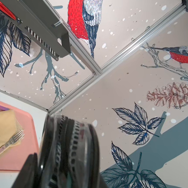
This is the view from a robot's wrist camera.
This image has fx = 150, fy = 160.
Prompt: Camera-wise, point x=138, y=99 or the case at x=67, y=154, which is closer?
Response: case at x=67, y=154

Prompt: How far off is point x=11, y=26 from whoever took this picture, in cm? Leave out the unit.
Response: 49.7

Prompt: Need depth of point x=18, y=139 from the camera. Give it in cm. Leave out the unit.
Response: 55.9

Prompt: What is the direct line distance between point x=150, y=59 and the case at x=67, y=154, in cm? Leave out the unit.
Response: 85.8

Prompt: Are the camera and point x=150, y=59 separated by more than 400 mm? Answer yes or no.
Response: yes

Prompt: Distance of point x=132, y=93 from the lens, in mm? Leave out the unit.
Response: 835

